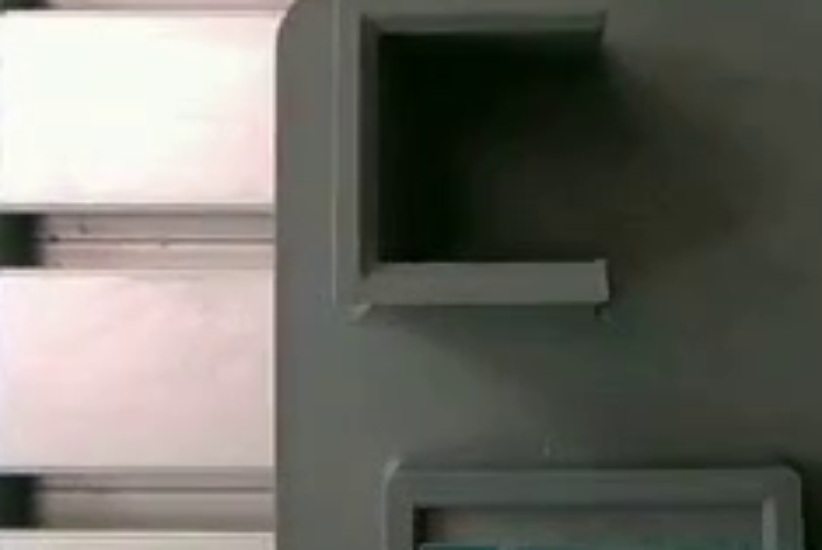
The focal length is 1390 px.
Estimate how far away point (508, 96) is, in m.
0.20
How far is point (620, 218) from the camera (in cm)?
20.6
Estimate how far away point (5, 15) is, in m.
0.21
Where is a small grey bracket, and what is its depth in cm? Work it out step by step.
Pixel: (512, 506)
Edge pixels: (383, 530), (802, 530)
Span in pixels = 802 − 383 = 419 px
True span ≈ 5.8 cm
Depth = focal length × true span ÷ span in pixels = 1390 × 5.8 ÷ 419 = 19.2 cm
